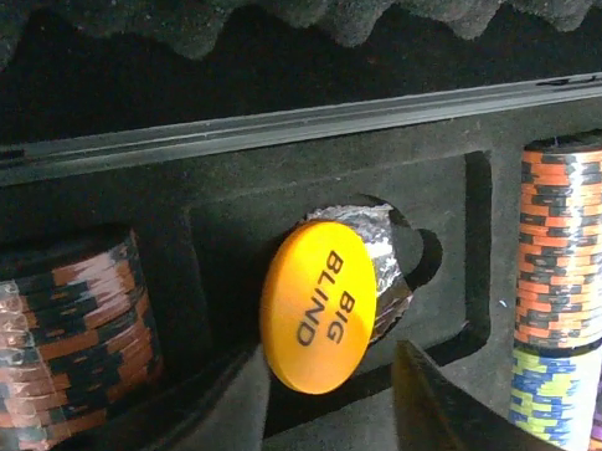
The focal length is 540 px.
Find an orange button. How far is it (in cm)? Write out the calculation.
Location: (318, 300)
Edge pixels: (318, 223), (318, 393)
Size in the image = 393 - 223 = 170 px
Physical size ≈ 4.6 cm
Distance = focal length · physical size / size in the image = 540 · 4.6 / 170 = 14.6 cm
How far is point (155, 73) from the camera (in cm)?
9.9
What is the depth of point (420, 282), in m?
0.176
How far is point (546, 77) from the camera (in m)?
0.151
